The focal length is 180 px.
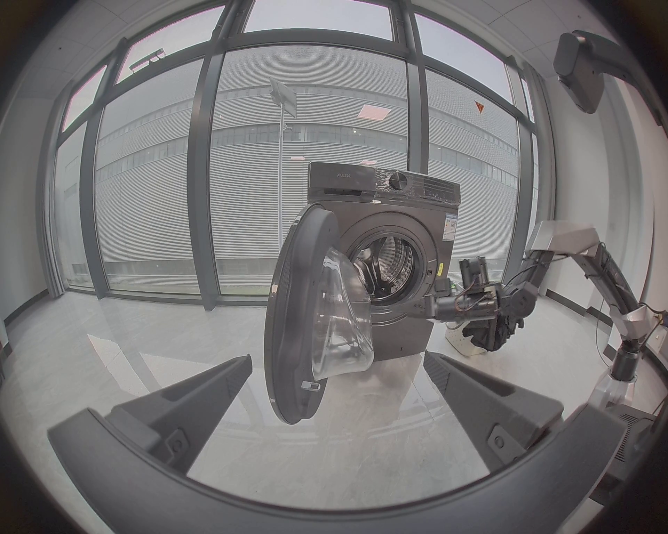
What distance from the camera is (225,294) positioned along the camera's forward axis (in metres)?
1.282

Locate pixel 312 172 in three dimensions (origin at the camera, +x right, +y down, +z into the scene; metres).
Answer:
(-0.062, -0.288, 0.507)

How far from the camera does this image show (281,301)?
0.194m

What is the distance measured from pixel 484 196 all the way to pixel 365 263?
4.645 ft

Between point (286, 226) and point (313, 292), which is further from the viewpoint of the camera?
point (286, 226)

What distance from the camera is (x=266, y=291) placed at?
131.7 cm

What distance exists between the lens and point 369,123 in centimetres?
102.4

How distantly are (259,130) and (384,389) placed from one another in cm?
160.7

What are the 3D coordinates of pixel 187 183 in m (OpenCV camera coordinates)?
(-0.902, -0.519, 0.868)

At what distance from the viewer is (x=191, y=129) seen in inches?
29.79

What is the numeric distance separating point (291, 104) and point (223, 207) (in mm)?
835

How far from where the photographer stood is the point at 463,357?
0.774 metres

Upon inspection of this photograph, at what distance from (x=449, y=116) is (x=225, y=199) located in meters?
1.834

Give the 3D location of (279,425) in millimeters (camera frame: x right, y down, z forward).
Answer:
(-188, 549, 487)

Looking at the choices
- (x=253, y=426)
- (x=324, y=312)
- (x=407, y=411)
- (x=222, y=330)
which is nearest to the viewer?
(x=324, y=312)

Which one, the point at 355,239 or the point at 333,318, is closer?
the point at 333,318

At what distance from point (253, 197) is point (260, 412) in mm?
1182

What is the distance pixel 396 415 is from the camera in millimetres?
529

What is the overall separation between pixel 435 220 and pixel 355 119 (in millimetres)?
945

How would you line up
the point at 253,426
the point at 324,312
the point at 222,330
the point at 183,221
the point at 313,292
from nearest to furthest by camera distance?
1. the point at 313,292
2. the point at 324,312
3. the point at 253,426
4. the point at 222,330
5. the point at 183,221

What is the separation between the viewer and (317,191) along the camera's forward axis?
52.9 cm

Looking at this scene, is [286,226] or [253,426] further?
[286,226]

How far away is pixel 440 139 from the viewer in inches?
42.62
